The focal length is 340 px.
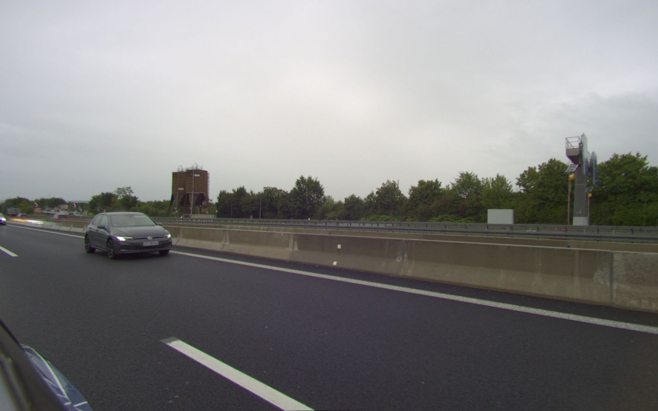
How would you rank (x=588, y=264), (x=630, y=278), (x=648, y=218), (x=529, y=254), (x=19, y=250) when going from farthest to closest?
(x=648, y=218) > (x=19, y=250) > (x=529, y=254) > (x=588, y=264) > (x=630, y=278)

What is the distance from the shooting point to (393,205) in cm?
5878

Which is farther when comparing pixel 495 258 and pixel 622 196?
pixel 622 196

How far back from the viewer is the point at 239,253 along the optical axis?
1120 cm

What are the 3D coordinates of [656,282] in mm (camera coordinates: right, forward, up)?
(4671, 4799, -1065)

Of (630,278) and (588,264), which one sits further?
(588,264)

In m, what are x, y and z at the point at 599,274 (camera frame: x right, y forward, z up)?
(4.24, 5.26, -1.05)

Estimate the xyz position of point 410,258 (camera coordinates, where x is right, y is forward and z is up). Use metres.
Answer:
(1.86, 7.34, -1.12)

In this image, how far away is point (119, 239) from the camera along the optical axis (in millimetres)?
11430

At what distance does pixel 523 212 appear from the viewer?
57973 millimetres

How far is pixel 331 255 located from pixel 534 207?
59.4 m

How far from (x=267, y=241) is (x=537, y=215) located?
191 feet

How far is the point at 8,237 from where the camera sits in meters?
22.8

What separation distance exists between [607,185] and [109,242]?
59.9m

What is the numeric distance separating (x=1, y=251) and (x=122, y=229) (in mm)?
6149

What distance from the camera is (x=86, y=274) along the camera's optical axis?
27.2ft

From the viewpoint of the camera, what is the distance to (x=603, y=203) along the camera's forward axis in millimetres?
49462

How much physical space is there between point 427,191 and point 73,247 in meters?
73.5

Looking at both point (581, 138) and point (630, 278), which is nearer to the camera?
point (630, 278)

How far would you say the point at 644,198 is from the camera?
1784 inches

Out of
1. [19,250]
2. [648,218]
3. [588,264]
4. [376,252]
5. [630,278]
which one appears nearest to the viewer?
[630,278]

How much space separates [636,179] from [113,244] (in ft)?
197

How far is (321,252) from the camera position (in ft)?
29.4
